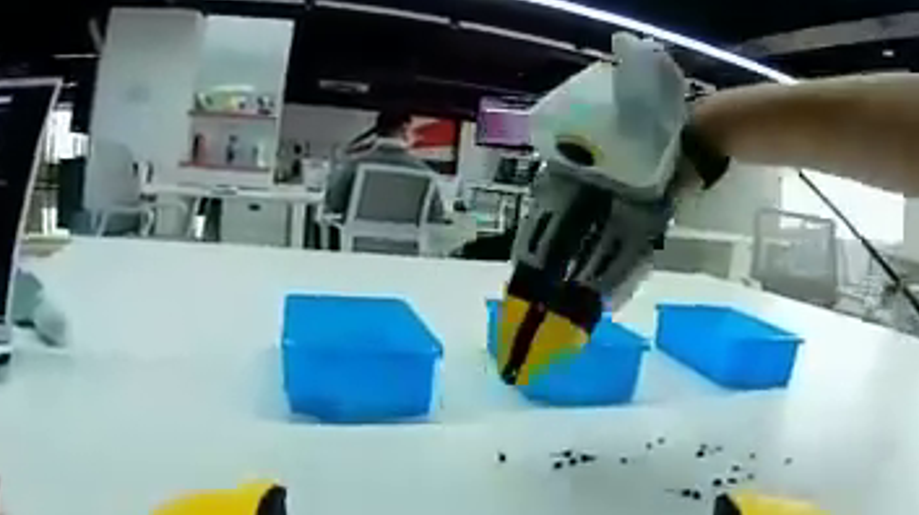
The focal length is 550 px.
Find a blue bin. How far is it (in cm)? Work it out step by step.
Pixel: (360, 355)
Endpoints: (281, 357), (435, 363)
Size in the image = √((435 − 281)² + (363 − 357)²) = 154 px
Physical size ≈ 11.2 cm
Depth = focal length × physical size ÷ size in the image = 550 × 11.2 ÷ 154 = 40.0 cm
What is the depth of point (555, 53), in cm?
477.0
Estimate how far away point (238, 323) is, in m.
0.563
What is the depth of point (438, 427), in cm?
38.1
